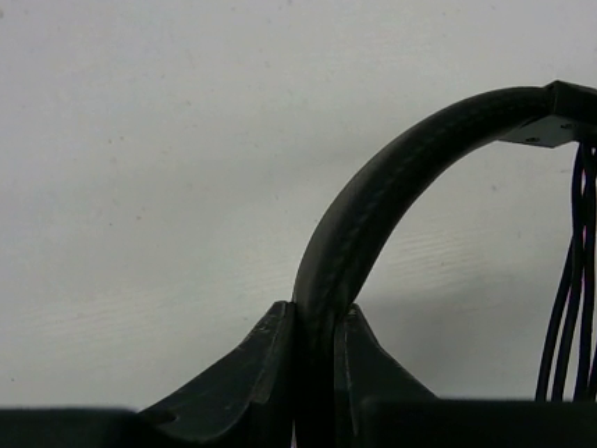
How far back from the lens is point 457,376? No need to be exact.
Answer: approx. 36 cm
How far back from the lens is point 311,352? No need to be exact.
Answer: approx. 12 cm
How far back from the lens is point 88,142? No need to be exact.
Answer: approx. 39 cm
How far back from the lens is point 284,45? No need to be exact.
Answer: approx. 42 cm
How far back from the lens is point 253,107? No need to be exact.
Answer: approx. 40 cm
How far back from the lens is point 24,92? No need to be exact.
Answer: approx. 39 cm
